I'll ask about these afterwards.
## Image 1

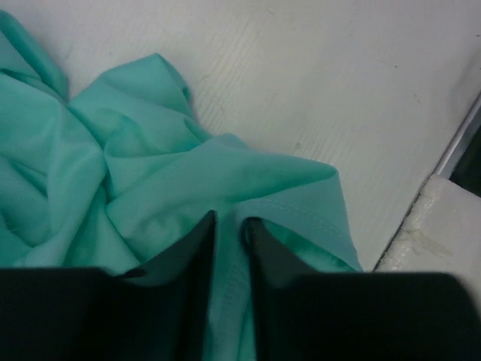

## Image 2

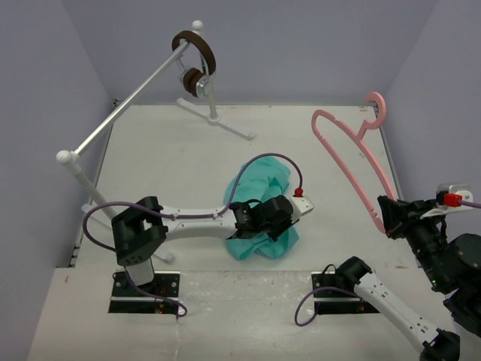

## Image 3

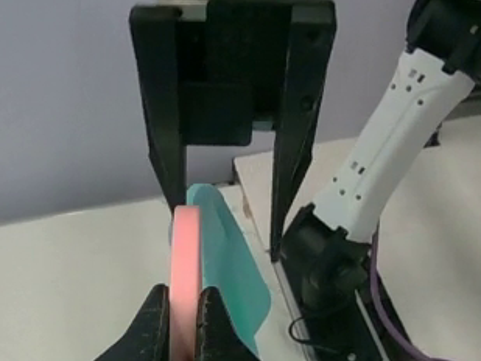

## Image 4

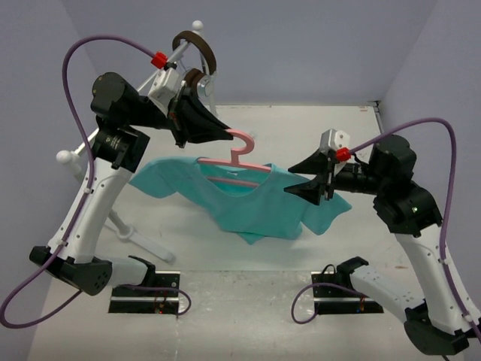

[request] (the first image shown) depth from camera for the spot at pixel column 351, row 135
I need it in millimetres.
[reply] 214 mm
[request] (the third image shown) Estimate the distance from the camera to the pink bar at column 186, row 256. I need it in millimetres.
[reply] 145 mm
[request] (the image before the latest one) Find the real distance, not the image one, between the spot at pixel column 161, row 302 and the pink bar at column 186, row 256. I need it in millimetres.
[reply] 16 mm
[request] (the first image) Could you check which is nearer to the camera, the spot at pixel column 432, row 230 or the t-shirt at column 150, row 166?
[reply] The t-shirt at column 150, row 166
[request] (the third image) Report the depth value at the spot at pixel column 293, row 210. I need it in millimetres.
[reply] 867 mm
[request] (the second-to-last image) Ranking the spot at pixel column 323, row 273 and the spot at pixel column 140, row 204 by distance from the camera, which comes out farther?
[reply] The spot at pixel column 140, row 204
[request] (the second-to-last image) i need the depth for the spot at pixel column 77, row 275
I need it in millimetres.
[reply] 799 mm
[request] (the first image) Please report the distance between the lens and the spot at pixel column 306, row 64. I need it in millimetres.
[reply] 209 mm
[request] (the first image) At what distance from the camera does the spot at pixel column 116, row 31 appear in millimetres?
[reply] 206 mm
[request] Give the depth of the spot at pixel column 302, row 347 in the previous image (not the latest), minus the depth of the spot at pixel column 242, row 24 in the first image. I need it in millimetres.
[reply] 503 mm
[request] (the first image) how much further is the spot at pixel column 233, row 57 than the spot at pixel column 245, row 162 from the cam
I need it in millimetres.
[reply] 58 mm
